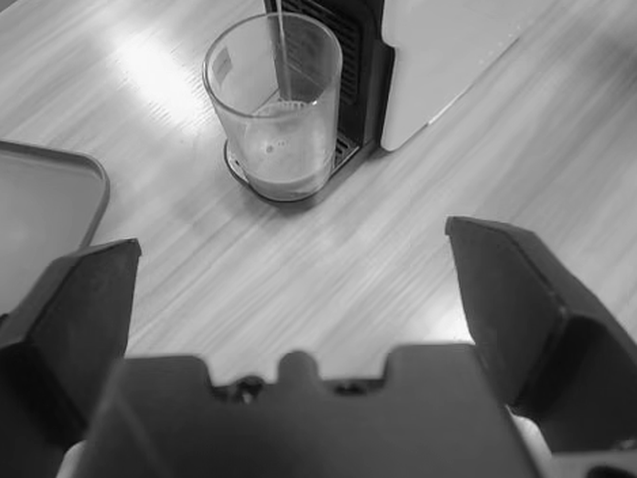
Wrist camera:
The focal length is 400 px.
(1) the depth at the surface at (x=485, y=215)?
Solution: 0.293 m.
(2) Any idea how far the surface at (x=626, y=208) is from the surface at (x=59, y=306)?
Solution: 0.341 m.
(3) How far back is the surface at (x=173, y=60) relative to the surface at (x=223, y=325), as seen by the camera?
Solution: 0.106 m.
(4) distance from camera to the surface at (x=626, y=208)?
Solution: 0.292 m.
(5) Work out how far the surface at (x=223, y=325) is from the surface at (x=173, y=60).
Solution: 0.252 m.
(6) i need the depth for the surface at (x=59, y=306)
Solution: 0.076 m.
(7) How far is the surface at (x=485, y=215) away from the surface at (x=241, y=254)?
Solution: 0.174 m.
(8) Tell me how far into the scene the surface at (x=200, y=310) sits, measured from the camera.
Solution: 0.268 m.
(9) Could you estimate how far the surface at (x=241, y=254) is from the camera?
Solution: 0.285 m.
